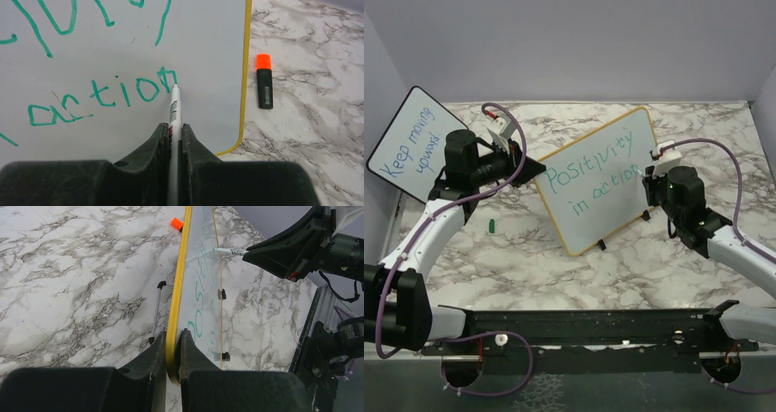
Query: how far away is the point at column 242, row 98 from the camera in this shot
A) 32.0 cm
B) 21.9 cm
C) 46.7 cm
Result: B
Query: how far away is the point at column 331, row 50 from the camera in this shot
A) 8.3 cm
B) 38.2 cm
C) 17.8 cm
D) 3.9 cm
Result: B
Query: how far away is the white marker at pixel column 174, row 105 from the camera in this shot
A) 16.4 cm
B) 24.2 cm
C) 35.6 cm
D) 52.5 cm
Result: A
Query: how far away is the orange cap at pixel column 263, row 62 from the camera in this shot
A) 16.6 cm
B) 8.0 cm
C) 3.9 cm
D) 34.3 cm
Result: D
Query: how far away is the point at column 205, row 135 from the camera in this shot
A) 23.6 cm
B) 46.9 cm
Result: A
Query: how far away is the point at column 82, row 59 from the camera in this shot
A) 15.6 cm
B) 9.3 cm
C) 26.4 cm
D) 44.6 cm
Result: A
